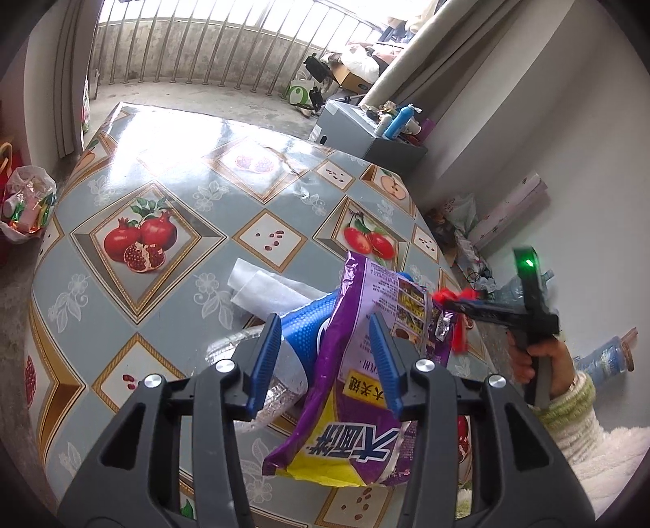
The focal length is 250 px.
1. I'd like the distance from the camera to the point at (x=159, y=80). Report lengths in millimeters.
About 1314 millimeters.
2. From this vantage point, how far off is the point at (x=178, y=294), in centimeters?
About 19.7 centimeters.
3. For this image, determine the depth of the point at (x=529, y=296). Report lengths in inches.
About 8.9 inches.
